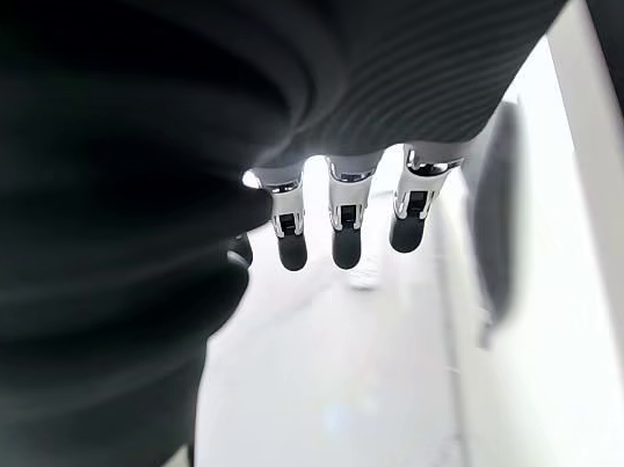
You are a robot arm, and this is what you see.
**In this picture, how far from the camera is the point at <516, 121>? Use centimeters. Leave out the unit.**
41.2

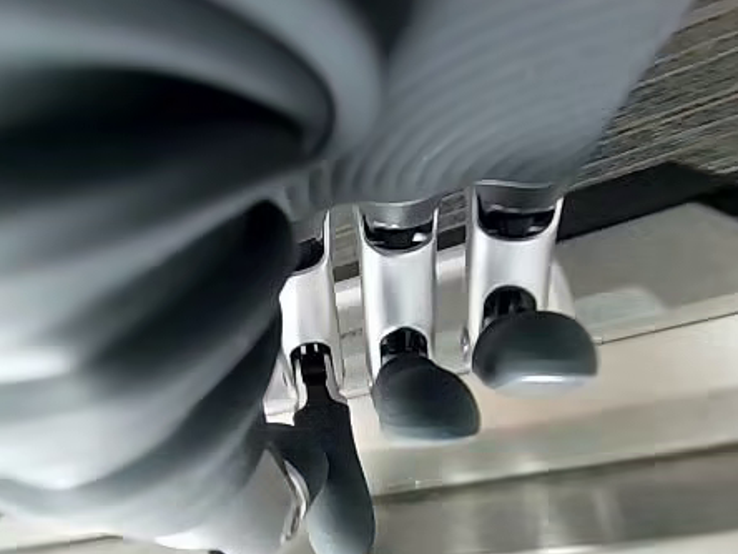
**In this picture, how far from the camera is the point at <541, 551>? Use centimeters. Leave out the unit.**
10.9

